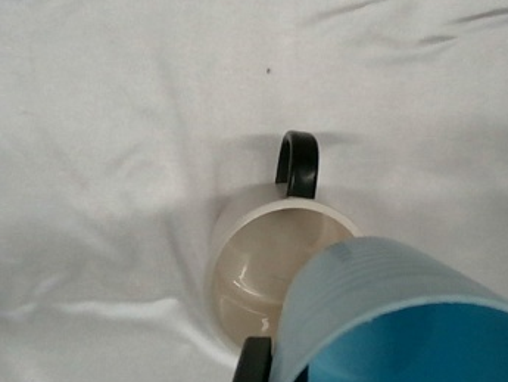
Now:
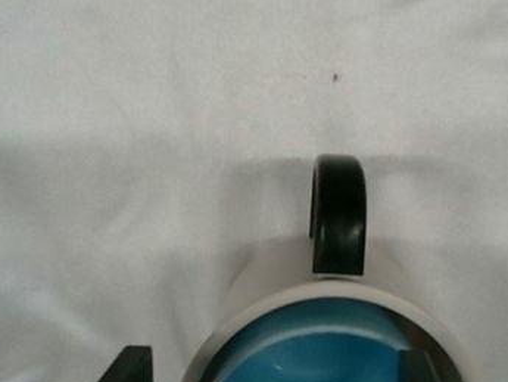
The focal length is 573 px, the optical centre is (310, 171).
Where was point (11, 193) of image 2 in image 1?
[47, 149]
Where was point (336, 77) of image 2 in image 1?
[269, 70]
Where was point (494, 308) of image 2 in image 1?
[373, 219]
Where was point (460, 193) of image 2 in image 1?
[349, 145]
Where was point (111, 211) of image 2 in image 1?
[118, 160]
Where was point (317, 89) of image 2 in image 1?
[257, 78]
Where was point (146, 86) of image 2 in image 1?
[142, 75]
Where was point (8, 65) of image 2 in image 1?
[45, 61]
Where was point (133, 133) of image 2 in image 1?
[133, 107]
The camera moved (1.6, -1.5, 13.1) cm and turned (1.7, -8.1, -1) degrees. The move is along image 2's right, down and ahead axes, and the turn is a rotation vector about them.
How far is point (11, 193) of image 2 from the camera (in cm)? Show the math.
Same point in image 1: (47, 149)
Lens distortion: small
Without the rotation = (47, 149) rotated by (-1.7, 8.1, 1) degrees = (140, 163)
Disparity in x = 140 - 11 = 129 px
Pixels from centre = 140 - 310 = -170 px
Depth = (focal length × move right - pixels from centre × move ahead) / disparity = (573 × 1.6 - (-170) × 13.1) / 129 = (916.8 - (-2227)) / 129 = 3143.8 / 129 = 24.4 cm
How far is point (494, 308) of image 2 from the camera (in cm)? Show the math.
Same point in image 1: (373, 219)
Lens distortion: small
Without the rotation = (373, 219) rotated by (-1.7, 8.1, 1) degrees = (456, 240)
Disparity in y = 240 - 308 = -68 px
Pixels from centre = 240 - 171 = 69 px
Depth = (focal length × move down - pixels from centre × move ahead) / disparity = (573 × (-1.5) - 69 × 13.1) / (-68) = (-859.5 - 903.9) / (-68) = -1763.4 / (-68) = 25.9 cm
